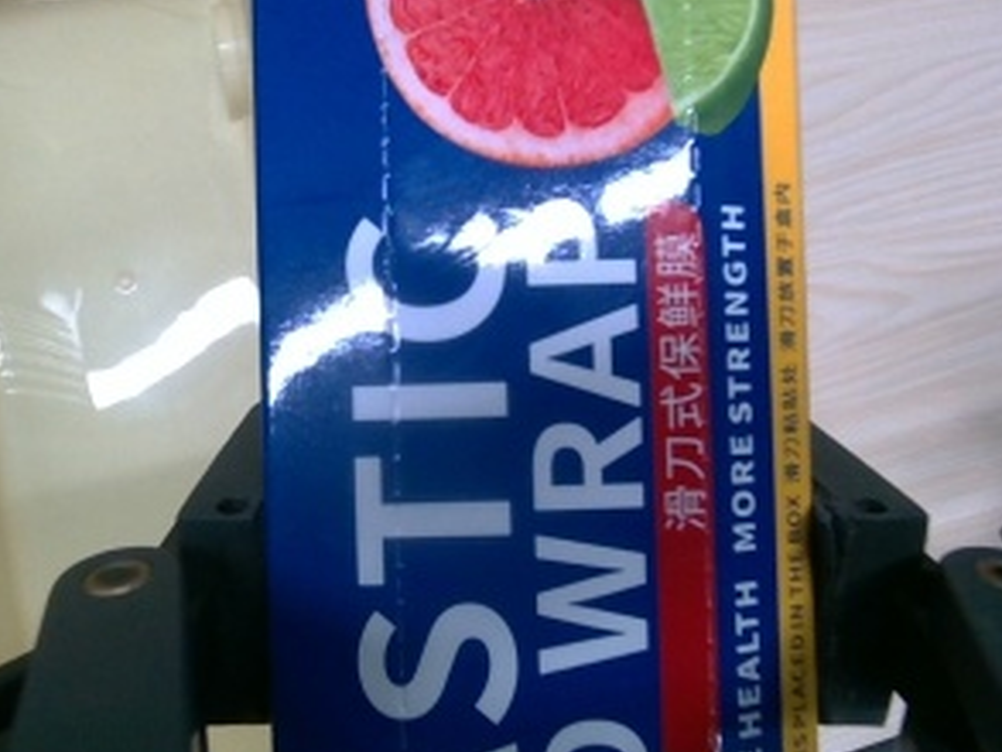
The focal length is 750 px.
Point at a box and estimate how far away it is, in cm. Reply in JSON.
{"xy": [521, 408], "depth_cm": 7.0}
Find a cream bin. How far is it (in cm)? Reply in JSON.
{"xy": [63, 326], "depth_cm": 34.3}
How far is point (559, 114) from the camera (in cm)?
6.9
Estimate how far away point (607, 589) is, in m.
0.070
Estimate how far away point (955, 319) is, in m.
0.433
